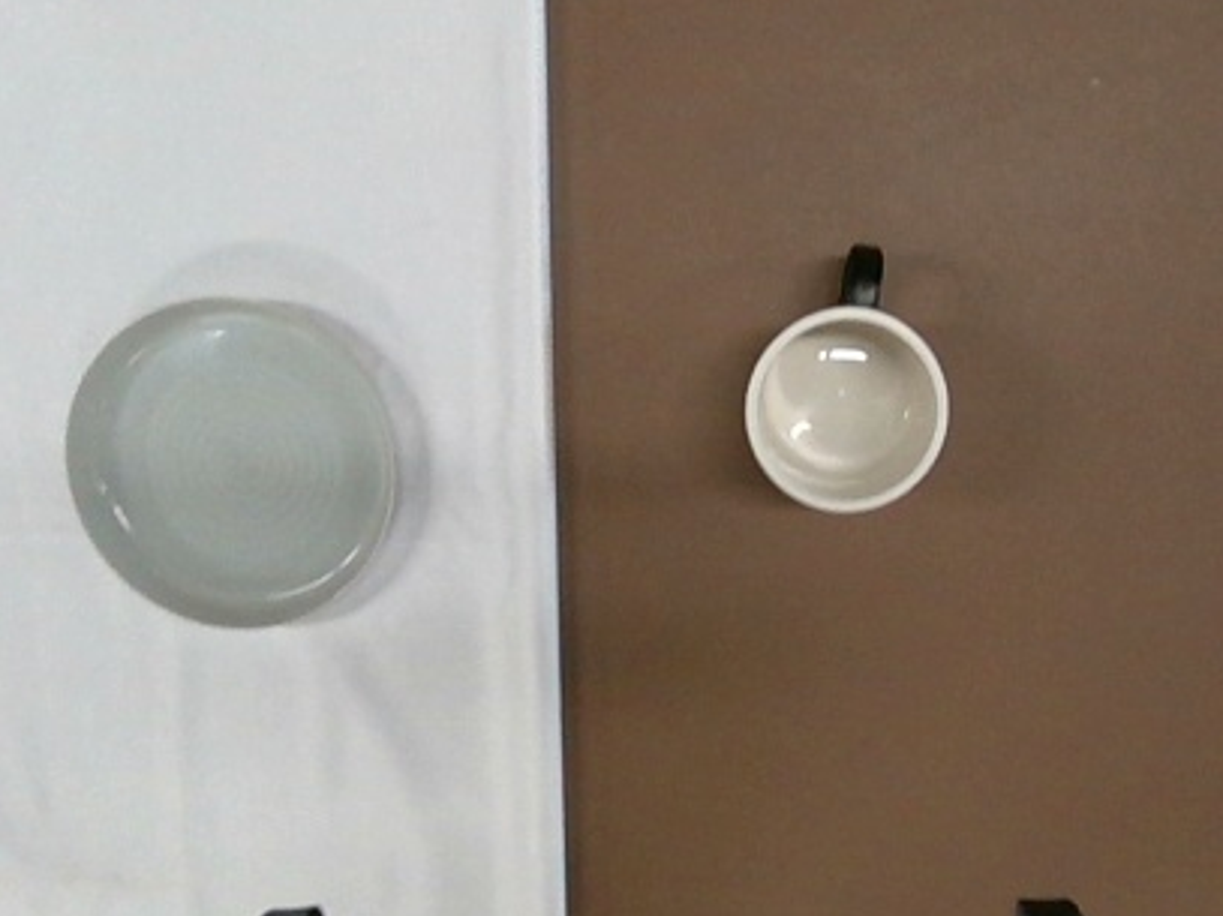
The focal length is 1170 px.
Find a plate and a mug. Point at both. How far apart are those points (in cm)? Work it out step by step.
Plate: pixel (232, 433), depth ≈ 64.3 cm
Mug: pixel (845, 406), depth ≈ 62.7 cm
Difference in the image plane ≈ 33.9 cm
Depth difference = 64.3 - 62.7 = 1.6 cm
Straight-line distance = √(difference in the image plane² + depth difference²) = √(33.9² + 1.6²) = 33.9 cm
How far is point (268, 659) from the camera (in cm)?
67.0
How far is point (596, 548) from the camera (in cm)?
65.2
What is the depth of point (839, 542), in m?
0.645
